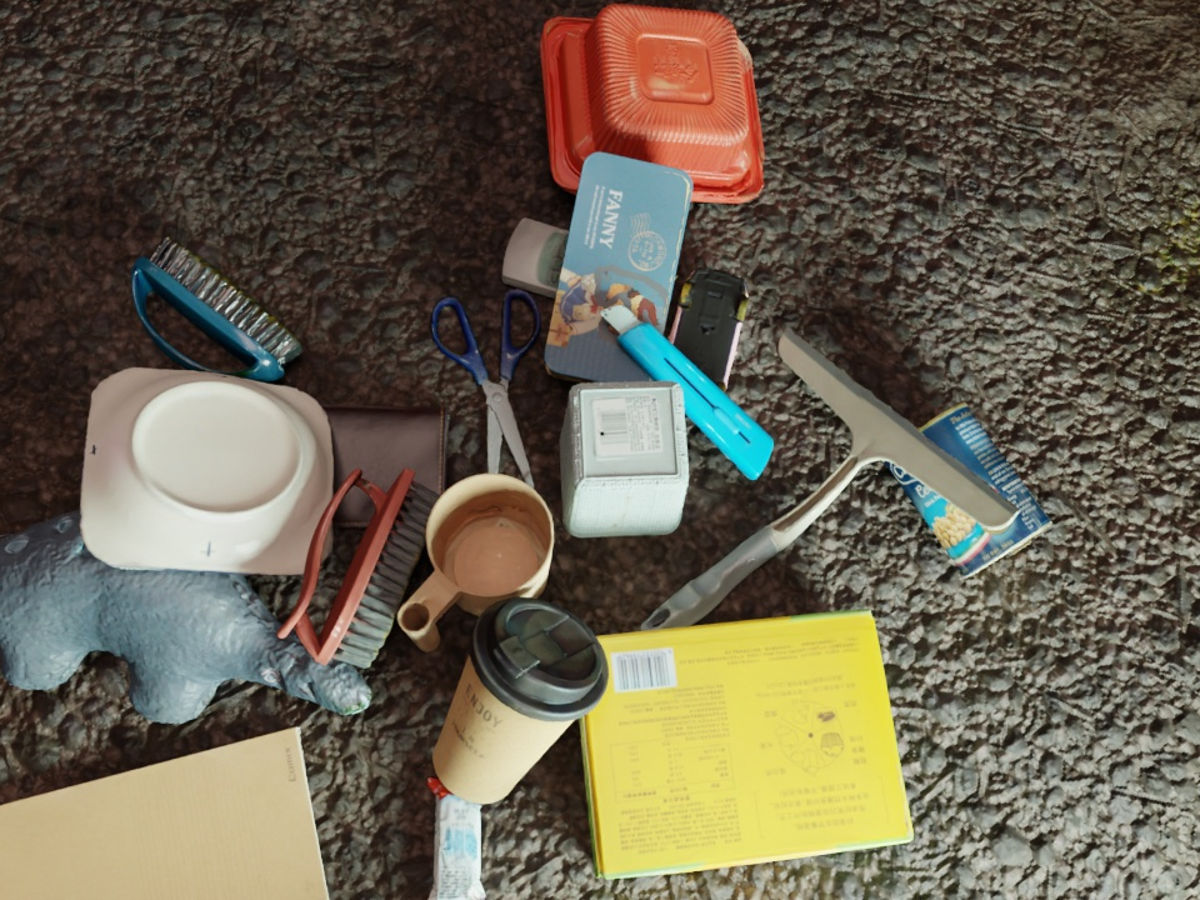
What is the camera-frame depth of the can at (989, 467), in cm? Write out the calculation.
Edge pixels: (926, 423), (1012, 554)
Real size across the view ≈ 11.6 cm
Size in pixels = √((1012 - 926)² + (554 - 423)²) = 157 px
Focal length ≈ 1150 px
Depth = focal length · real size / size in pixels = 1150 · 11.6 / 157 = 85.0 cm
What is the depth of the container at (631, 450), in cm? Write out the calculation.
Edge pixels: (624, 382), (624, 536)
Real size across the view ≈ 11.0 cm
Size in pixels = 536 - 382 = 154 px
Depth = focal length · real size / size in pixels = 1150 · 11.0 / 154 = 82.1 cm
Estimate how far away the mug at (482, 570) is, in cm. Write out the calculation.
Edge pixels: (530, 486), (421, 649)
Real size across the view ≈ 13.6 cm
Size in pixels = √((530 - 421)² + (649 - 486)²) = 196 px
Depth = focal length · real size / size in pixels = 1150 · 13.6 / 196 = 79.8 cm
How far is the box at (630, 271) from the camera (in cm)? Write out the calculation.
Edge pixels: (642, 161), (596, 382)
Real size across the view ≈ 17.1 cm
Size in pixels = √((642 - 596)² + (382 - 161)²) = 226 px
Depth = focal length · real size / size in pixels = 1150 · 17.1 / 226 = 87.0 cm
